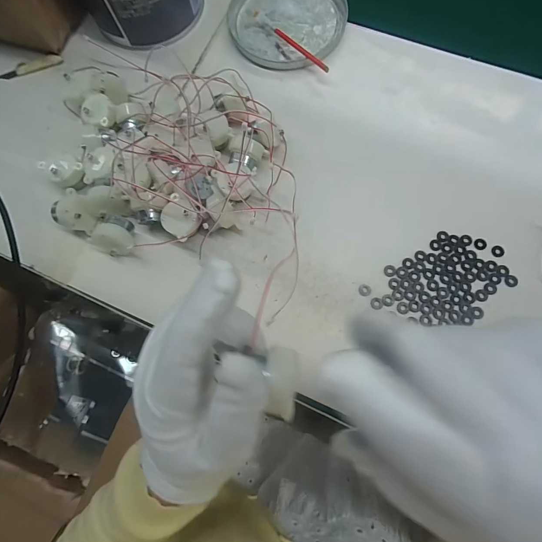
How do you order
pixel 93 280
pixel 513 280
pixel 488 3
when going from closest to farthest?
pixel 513 280 → pixel 93 280 → pixel 488 3

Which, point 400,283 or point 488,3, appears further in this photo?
point 488,3

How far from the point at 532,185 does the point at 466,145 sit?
7.0 cm

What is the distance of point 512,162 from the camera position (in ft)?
0.999

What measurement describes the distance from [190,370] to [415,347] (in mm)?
91

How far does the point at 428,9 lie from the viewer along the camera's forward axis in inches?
32.59

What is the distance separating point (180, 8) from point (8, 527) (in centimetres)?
76.8

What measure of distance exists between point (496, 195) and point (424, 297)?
122mm

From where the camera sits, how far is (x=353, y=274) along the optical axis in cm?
29.1

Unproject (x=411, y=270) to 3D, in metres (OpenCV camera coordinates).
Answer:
(0.127, -0.001, 0.287)

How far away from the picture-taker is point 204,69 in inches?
14.27

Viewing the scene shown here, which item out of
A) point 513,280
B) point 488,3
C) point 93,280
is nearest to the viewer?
point 513,280

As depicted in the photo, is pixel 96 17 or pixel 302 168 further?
pixel 96 17

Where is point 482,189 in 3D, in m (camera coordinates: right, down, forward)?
(0.200, -0.077, 0.299)

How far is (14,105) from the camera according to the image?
0.369 metres

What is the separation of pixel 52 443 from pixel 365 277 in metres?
0.648

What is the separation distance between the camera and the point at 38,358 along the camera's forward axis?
641mm

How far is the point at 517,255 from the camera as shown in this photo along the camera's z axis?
0.279 meters

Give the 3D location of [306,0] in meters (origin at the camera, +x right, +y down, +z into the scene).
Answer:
(0.041, -0.314, 0.374)

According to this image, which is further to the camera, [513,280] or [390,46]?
[390,46]

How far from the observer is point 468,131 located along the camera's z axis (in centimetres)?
32.0

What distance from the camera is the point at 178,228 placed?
29.0cm

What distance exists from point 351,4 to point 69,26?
77.3cm
